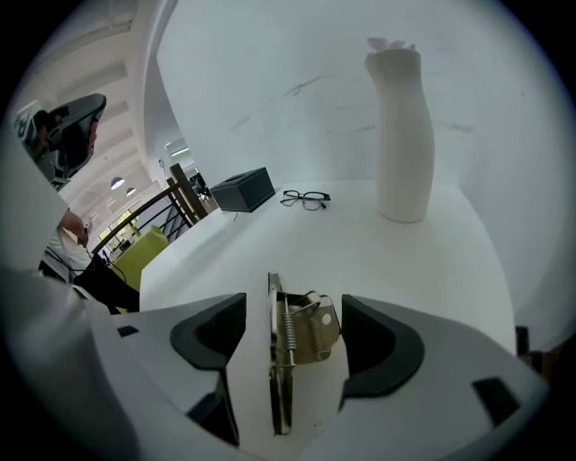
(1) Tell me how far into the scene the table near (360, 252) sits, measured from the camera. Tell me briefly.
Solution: About 0.169 meters.
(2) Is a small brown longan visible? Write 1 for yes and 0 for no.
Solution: 0
